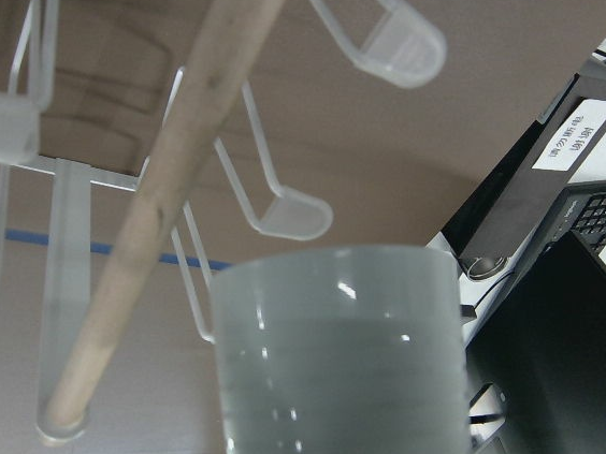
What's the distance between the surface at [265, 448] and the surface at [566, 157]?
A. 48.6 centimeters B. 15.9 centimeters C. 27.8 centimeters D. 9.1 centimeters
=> A.
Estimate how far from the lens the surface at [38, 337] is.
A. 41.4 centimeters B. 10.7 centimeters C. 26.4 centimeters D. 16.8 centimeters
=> A.
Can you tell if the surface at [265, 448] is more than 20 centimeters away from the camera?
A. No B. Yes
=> A.
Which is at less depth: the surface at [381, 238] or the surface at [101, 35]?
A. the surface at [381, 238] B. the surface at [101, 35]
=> B.
